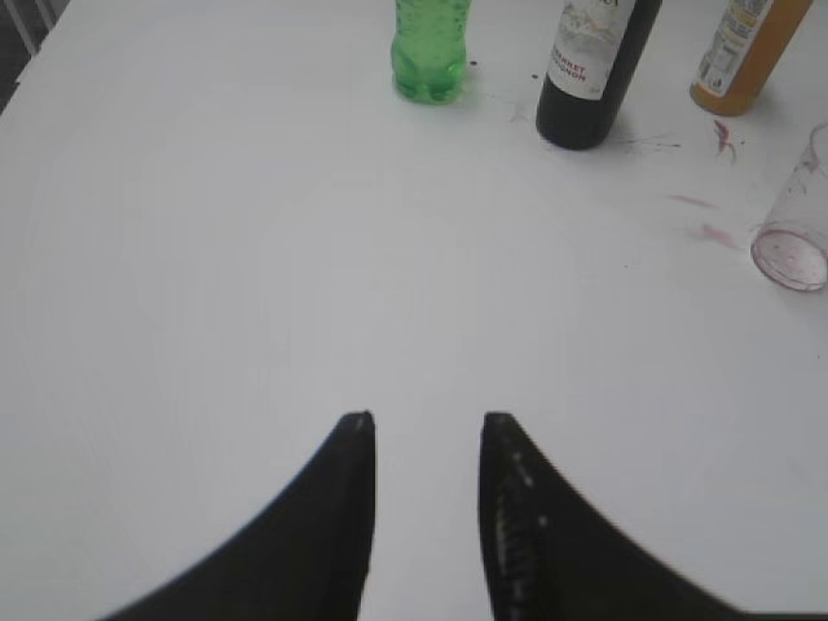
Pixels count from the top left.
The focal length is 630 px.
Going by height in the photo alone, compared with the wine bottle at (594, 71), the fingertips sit lower.
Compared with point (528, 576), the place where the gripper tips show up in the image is higher.
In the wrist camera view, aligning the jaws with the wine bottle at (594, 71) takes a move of 0.114 m to the right and 0.061 m up.
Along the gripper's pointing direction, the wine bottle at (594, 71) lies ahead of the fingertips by 0.354 m.
